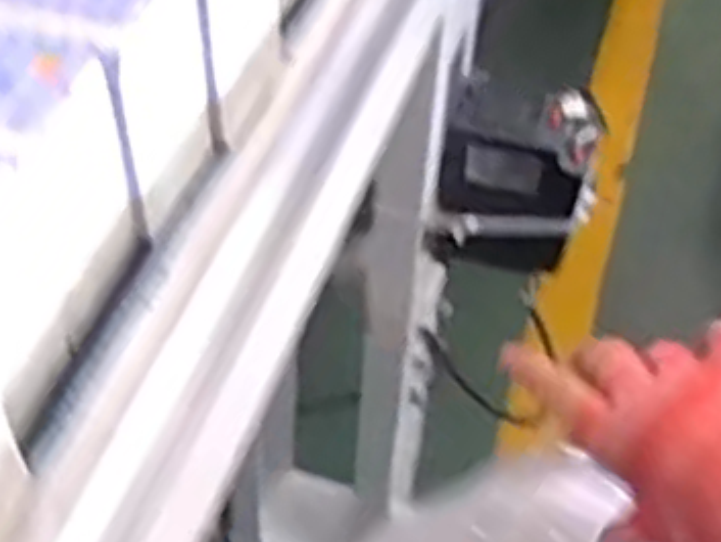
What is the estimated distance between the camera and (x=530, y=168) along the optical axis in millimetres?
862

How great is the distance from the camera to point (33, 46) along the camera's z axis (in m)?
0.41

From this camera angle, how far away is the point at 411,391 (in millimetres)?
1054

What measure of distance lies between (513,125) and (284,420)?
528 mm

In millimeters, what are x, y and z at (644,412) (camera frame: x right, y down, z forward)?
(109, 55, 487)

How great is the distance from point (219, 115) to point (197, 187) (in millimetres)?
30

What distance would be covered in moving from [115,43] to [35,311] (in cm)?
9.7

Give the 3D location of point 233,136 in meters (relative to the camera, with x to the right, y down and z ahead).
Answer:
(-0.052, -0.055, 0.514)

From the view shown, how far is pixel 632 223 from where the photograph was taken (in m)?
1.76

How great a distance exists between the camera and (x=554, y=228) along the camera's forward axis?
2.901 feet

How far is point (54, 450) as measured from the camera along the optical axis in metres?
0.41

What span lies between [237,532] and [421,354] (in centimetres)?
37.9

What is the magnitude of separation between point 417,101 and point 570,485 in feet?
1.19

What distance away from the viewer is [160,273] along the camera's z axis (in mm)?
472

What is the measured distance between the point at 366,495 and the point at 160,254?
0.70 meters

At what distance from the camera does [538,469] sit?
552mm

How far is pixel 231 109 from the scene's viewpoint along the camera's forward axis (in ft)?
1.67

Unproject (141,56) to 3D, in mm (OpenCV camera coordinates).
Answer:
(-75, -74, 430)
